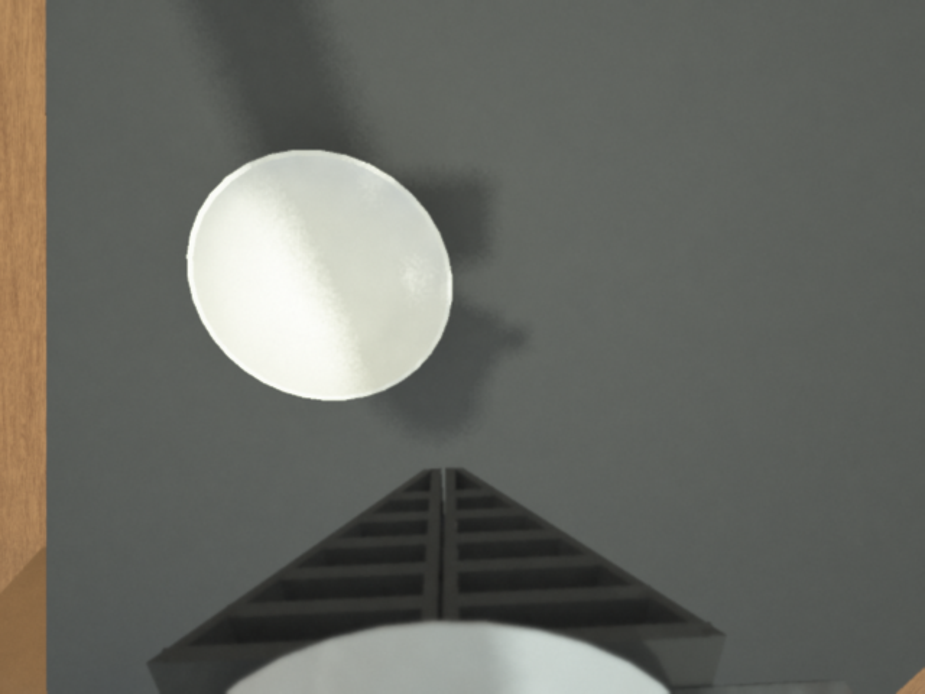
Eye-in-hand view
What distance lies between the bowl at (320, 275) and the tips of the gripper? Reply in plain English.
The gap between the jaw tips and the bowl is about 29 centimeters.

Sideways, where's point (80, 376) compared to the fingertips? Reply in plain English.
The off-center distance of point (80, 376) from the gripper centerline is 29 centimeters left.

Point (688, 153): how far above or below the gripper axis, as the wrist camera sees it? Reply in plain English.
For the arm to point straight at point (688, 153), its up/down shift in the gripper's own frame is 5 centimeters up.

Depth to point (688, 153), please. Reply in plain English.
From the lens, point (688, 153) is about 35 centimeters away.

